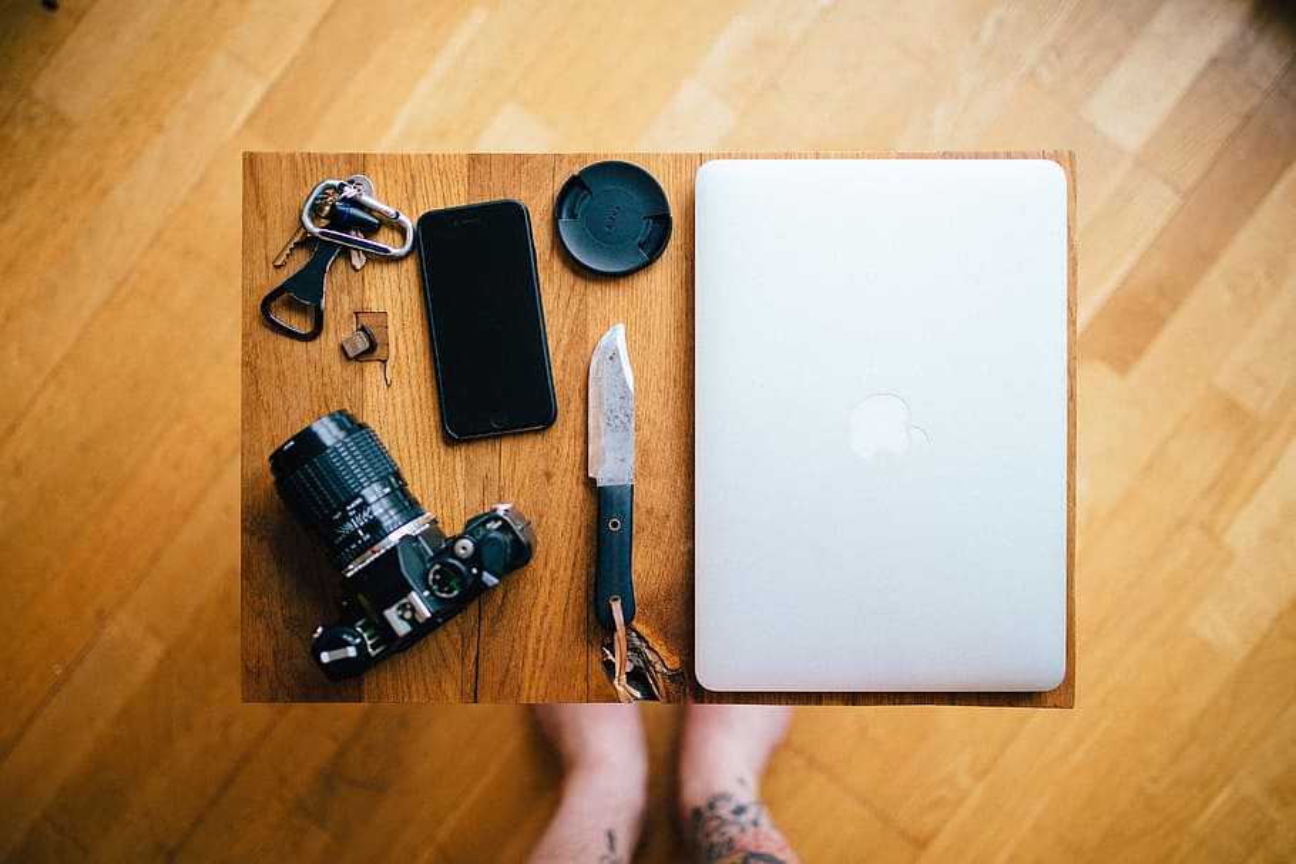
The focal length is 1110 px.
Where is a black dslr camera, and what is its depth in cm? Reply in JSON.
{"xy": [386, 543], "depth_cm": 63.7}
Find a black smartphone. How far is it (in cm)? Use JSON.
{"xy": [486, 319], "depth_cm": 69.4}
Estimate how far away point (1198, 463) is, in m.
0.989
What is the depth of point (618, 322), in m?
0.707
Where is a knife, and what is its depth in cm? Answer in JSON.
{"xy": [613, 473], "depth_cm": 69.2}
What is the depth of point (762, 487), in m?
0.654
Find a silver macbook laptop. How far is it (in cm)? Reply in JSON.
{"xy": [879, 424], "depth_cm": 64.6}
